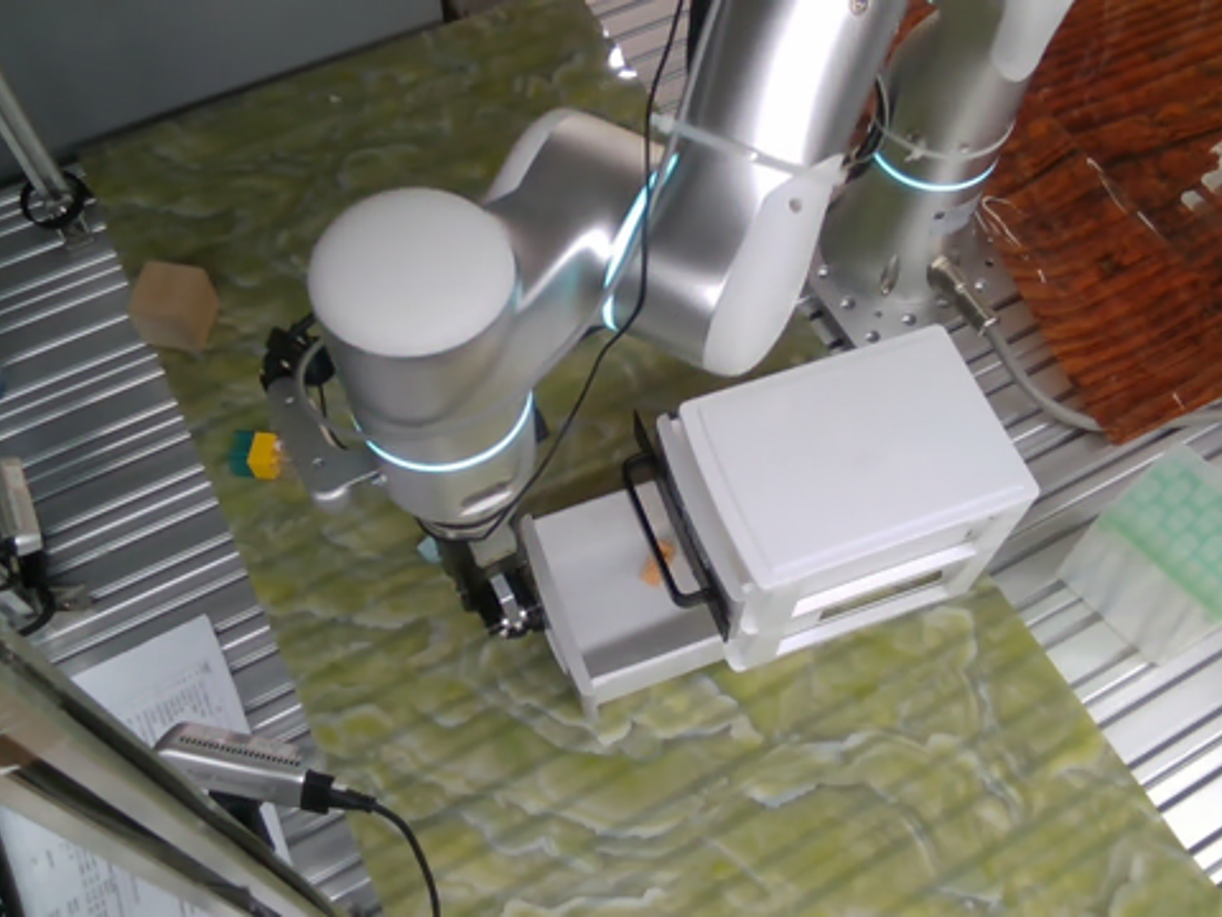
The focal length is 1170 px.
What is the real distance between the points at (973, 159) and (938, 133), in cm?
5.0
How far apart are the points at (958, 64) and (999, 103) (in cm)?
5.7
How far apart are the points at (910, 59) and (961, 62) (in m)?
0.057
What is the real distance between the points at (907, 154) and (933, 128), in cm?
4.2
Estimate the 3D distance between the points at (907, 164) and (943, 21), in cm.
15.0
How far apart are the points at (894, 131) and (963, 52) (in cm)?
11.4
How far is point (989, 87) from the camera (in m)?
0.973
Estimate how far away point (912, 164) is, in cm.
106.6
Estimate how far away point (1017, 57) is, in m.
0.938
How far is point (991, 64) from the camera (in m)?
0.949
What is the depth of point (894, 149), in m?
1.068
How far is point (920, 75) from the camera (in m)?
0.995
